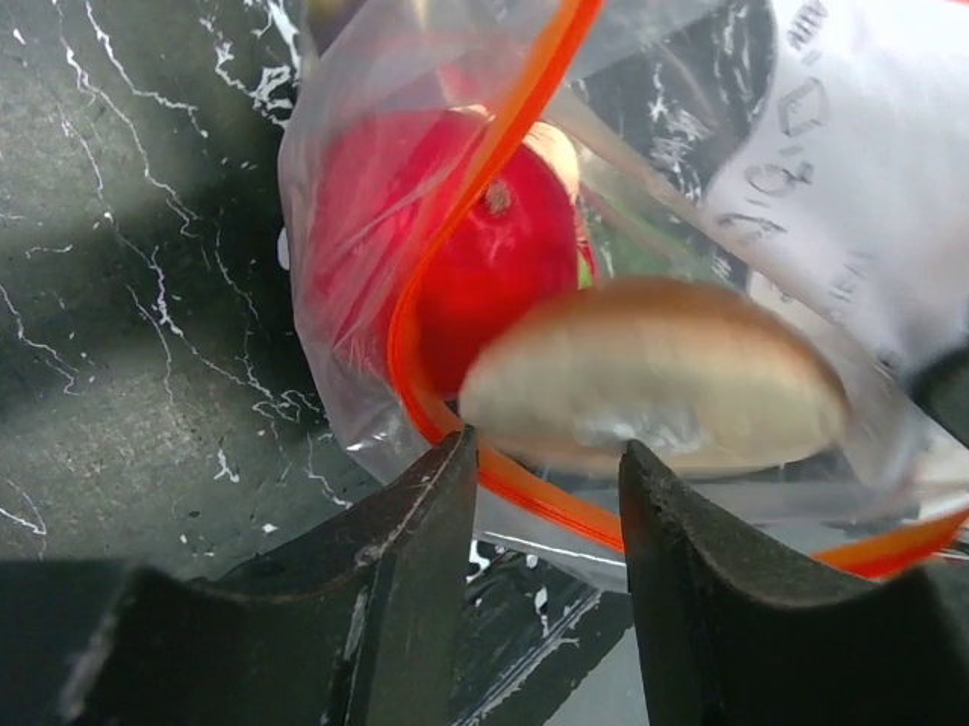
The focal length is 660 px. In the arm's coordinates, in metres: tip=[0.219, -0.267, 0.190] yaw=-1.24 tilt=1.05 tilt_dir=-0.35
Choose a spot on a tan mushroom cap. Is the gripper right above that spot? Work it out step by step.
Tan mushroom cap: pixel (657, 395)
Where the gripper would land: (544, 451)
Error right in the image ≈ 0.006 m
Error up in the image ≈ 0.016 m
Image right, in the arm's axes = (cos(yaw), sin(yaw)) = (cos(-1.24), sin(-1.24)) = (0.325, -0.946)
Image up, in the arm's axes = (-sin(yaw), cos(yaw)) = (0.946, 0.325)
Move = error right × image right + error up × image up = 0.006 × (0.325, -0.946) + 0.016 × (0.946, 0.325) = (0.017, 0.000) m
Target = tip + move = (0.219, -0.267) + (0.017, 0.000) = (0.236, -0.267) m
Length of the move = √(0.017² + 0.000²) = 0.017 m
Lined up (within 0.02 m)? 0.017 < 0.02, so yes
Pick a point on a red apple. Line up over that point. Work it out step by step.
Red apple: pixel (506, 266)
Where the gripper would land: (544, 451)
Error right in the image ≈ -0.002 m
Error up in the image ≈ 0.042 m
Image right, in the arm's axes = (cos(yaw), sin(yaw)) = (cos(-1.24), sin(-1.24)) = (0.325, -0.946)
Image up, in the arm's axes = (-sin(yaw), cos(yaw)) = (0.946, 0.325)
Move = error right × image right + error up × image up = -0.002 × (0.325, -0.946) + 0.042 × (0.946, 0.325) = (0.039, 0.016) m
Target = tip + move = (0.219, -0.267) + (0.039, 0.016) = (0.258, -0.251) m
Length of the move = √(0.039² + 0.016²) = 0.042 m
Lined up to begin with (within 0.02 m)? 0.042 ≥ 0.02, so no
